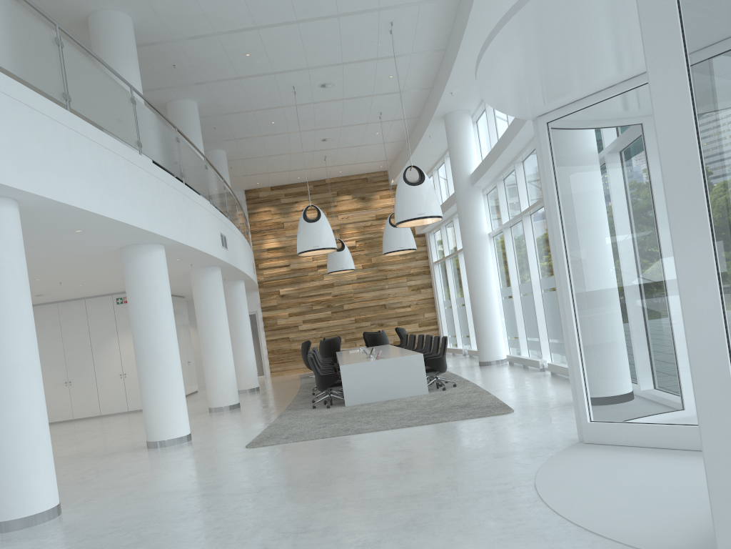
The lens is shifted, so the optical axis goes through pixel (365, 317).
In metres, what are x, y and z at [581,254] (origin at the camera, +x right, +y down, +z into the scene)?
(1.99, -0.59, 5.84)

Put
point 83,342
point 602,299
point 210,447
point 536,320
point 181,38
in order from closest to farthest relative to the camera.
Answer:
point 602,299
point 210,447
point 181,38
point 536,320
point 83,342

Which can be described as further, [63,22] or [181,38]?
[181,38]

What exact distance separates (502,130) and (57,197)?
1011 cm

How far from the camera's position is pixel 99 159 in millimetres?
7515

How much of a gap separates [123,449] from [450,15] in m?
9.33

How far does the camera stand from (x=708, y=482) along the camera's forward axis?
3055 millimetres

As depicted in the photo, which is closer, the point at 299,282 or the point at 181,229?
the point at 181,229

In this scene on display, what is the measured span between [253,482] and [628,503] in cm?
361

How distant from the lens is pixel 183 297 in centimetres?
2026

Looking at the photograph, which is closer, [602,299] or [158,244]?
[602,299]

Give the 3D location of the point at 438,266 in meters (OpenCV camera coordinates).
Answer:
(2.58, -1.81, 22.28)

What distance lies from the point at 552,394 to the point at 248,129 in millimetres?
10642

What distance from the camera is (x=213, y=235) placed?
12.4 m

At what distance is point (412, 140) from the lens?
1843cm

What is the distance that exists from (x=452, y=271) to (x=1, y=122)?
52.9ft

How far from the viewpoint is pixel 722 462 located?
9.84ft

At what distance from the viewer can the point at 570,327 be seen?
5.97 metres

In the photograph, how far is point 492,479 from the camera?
17.1 ft

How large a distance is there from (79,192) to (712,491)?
6.55 m

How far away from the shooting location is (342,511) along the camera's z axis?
16.2 feet

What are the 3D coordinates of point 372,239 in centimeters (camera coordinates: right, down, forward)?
(27, -280, 2256)

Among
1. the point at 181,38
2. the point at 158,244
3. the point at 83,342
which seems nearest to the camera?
the point at 158,244
